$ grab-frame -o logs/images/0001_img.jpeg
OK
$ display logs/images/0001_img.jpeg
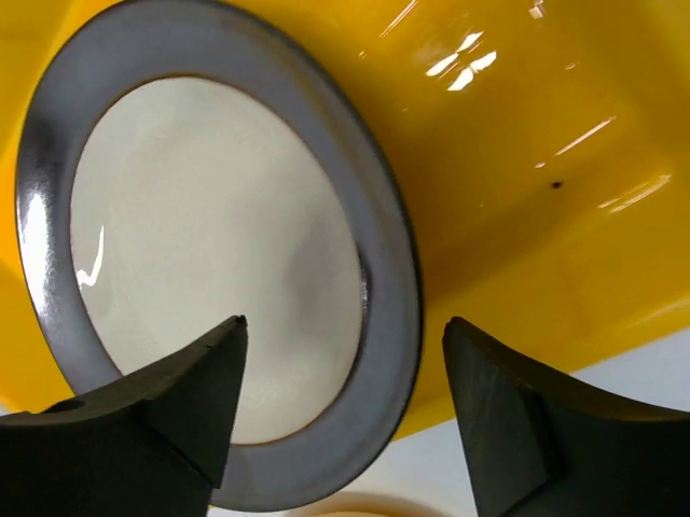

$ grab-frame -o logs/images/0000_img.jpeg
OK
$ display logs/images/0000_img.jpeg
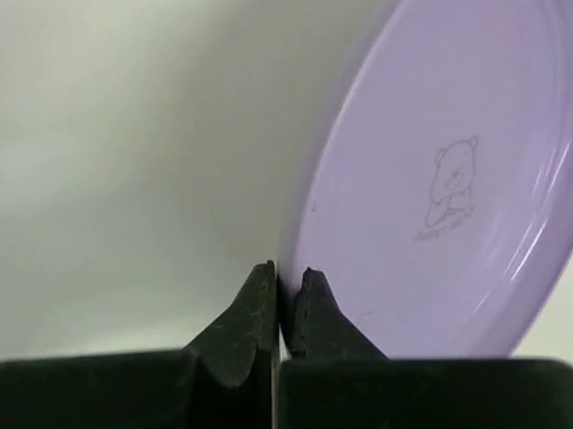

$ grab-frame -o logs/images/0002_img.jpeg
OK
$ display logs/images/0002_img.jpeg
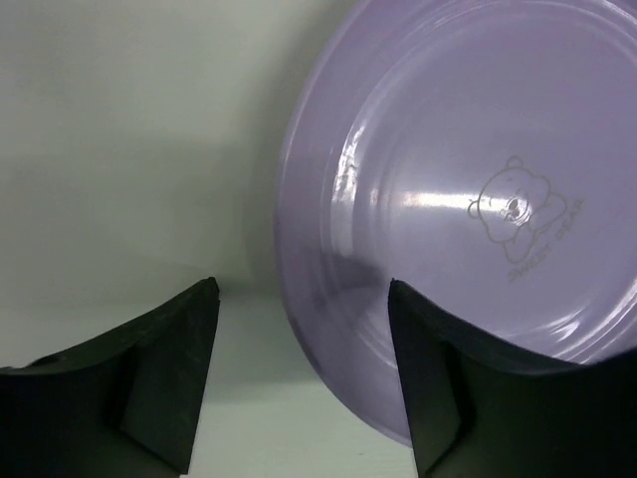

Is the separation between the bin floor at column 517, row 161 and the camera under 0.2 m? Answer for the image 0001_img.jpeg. Yep.
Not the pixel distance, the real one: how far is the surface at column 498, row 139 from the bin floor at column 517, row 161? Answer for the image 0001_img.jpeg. Around 0.012 m.
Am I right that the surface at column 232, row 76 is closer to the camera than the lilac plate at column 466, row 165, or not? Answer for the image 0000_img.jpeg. Nope.
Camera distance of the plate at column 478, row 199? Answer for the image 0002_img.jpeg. Around 0.149 m.
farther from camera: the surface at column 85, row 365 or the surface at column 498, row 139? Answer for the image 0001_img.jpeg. The surface at column 85, row 365.
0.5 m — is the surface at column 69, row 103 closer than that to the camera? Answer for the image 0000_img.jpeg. Yep.
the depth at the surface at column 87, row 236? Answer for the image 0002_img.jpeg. Around 0.136 m.
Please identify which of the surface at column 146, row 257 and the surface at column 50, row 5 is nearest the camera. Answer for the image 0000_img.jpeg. The surface at column 50, row 5.
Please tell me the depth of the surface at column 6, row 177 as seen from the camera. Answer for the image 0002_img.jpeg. Around 0.129 m.
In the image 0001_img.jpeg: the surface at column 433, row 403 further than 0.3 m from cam Nope.
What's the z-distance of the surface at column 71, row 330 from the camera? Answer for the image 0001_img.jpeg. Around 0.236 m.
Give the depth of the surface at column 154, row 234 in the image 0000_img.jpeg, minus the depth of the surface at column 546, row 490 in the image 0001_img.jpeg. 0.171 m.
